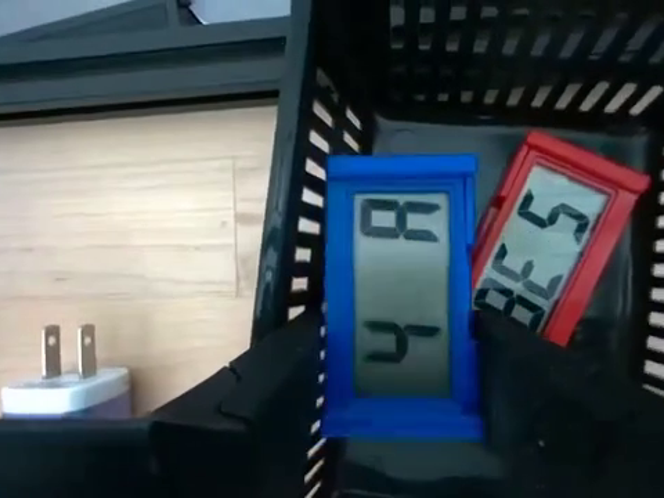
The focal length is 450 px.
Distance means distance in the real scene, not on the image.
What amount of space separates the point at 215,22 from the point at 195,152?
0.143 feet

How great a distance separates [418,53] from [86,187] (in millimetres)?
127

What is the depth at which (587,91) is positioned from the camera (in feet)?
0.40

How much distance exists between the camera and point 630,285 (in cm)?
13.3

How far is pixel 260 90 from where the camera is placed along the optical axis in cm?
13.9

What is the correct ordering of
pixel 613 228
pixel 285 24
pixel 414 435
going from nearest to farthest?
pixel 414 435
pixel 613 228
pixel 285 24

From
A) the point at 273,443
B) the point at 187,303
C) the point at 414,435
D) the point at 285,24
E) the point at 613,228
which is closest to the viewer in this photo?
the point at 273,443

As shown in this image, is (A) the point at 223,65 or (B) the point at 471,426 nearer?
(B) the point at 471,426

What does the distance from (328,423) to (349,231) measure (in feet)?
0.14

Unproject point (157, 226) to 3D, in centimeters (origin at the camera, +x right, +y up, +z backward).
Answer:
(-6.2, 0.8, -16.2)

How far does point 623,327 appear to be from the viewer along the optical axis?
13.3 cm

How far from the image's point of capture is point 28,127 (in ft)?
0.56

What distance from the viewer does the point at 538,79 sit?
0.12 meters

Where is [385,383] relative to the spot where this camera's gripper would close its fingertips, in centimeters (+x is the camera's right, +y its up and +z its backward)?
(-0.3, -1.1, 0.9)

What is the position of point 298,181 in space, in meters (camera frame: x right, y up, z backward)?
(-0.007, 0.014, -0.097)

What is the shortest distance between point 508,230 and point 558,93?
43 millimetres

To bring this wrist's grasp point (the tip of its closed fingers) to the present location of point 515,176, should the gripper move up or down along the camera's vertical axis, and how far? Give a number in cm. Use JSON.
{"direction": "up", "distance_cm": 3.9}

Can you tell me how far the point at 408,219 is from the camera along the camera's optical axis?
100 millimetres

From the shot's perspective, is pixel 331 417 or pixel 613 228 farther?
pixel 613 228

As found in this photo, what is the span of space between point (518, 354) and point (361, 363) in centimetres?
3.4

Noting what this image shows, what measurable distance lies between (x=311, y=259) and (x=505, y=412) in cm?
5.5

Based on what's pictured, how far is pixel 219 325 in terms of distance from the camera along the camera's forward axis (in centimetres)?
15.7

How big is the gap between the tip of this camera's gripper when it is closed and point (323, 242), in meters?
0.03

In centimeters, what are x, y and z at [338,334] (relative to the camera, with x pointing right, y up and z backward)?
(0.1, -1.9, -9.9)

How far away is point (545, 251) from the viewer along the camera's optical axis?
0.12m

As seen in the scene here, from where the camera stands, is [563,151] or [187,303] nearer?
[563,151]

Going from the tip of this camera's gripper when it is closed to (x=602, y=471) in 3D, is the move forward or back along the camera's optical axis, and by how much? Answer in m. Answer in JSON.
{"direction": "back", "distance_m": 0.051}
